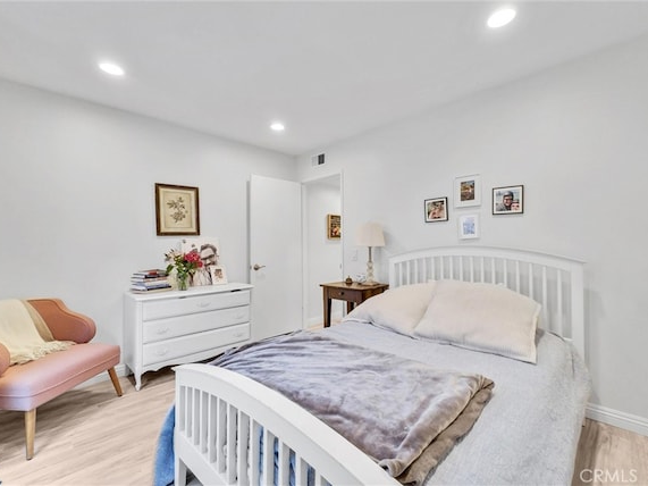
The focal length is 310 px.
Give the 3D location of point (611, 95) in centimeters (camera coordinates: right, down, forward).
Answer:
(184, -94, 196)

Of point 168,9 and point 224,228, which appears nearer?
point 168,9

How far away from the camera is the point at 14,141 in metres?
2.42

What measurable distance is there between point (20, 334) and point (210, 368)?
6.44 ft

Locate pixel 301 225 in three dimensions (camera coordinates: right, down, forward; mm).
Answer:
(-310, -241, 4287)

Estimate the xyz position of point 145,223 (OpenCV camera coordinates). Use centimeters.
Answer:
(-174, -19, 307)

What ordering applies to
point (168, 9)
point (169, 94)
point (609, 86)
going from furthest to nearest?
point (169, 94) → point (609, 86) → point (168, 9)

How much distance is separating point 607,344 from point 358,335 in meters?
1.61

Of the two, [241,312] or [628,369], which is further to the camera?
[241,312]

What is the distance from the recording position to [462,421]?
103 centimetres

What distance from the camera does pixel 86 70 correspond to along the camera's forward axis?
2247 millimetres

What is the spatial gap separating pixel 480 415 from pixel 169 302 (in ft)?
8.35

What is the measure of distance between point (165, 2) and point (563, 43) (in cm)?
234

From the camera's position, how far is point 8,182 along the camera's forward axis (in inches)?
94.3

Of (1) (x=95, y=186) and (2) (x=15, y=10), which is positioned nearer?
(2) (x=15, y=10)

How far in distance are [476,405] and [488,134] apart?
2163mm

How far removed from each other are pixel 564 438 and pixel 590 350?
1369mm

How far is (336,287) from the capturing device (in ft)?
10.5

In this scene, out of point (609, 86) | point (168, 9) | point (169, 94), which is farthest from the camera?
point (169, 94)

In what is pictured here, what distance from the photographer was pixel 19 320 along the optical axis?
2.27 metres

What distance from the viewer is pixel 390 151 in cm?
322

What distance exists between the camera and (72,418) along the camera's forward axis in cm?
222

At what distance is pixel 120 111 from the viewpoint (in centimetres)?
292
